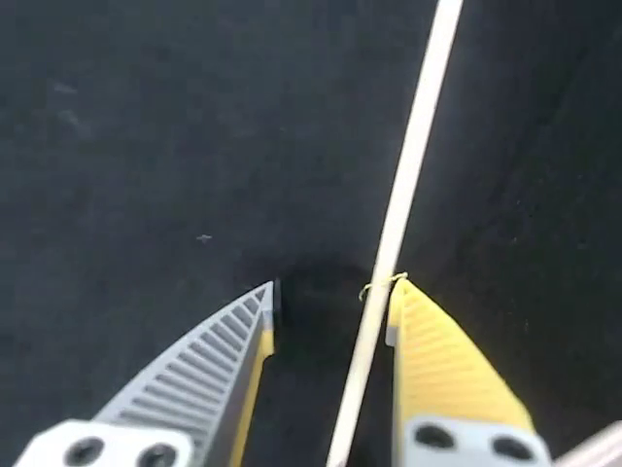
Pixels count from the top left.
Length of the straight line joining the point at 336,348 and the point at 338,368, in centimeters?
0.6 cm
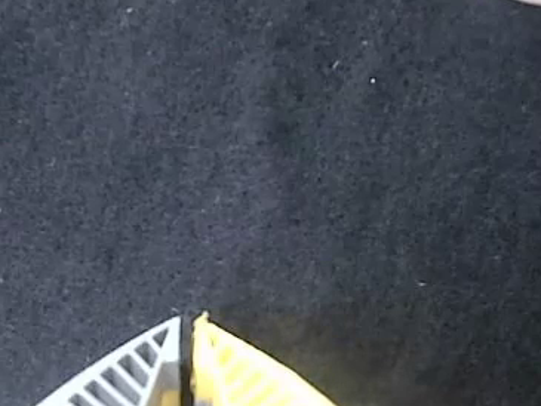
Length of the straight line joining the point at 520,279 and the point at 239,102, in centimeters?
6.6 cm
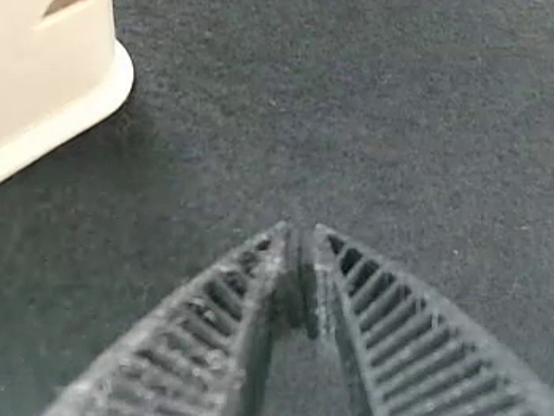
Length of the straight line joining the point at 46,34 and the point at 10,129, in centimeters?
3.0 cm
